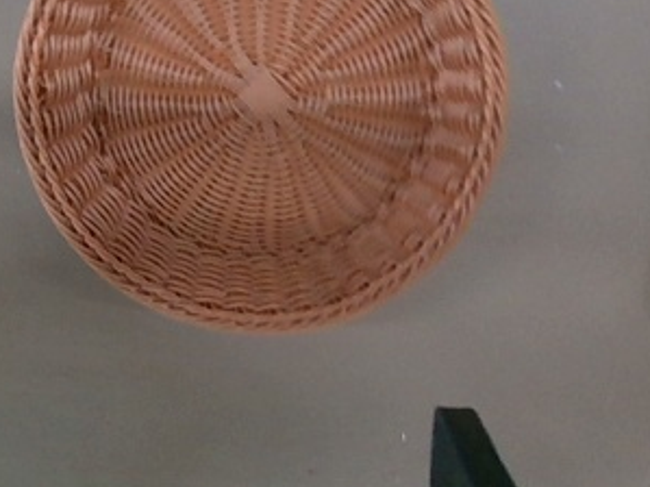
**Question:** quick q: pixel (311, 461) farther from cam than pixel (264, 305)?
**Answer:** Yep.

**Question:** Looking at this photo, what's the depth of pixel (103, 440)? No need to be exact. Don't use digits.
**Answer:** Sixty-two centimetres.

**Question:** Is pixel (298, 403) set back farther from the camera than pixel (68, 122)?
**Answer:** Yep.

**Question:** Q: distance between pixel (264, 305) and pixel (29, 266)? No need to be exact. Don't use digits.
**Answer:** Seventeen centimetres.

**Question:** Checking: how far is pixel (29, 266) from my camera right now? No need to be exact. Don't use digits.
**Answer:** Fifty-eight centimetres.

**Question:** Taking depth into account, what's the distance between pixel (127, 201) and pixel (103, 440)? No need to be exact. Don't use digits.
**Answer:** Nineteen centimetres.

